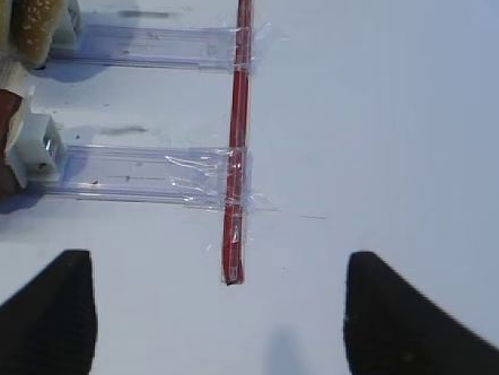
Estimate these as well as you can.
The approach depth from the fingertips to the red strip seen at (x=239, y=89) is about 264 mm.
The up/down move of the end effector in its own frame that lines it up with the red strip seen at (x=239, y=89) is 32 mm down.
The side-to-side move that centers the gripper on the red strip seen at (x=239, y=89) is 15 mm to the right.
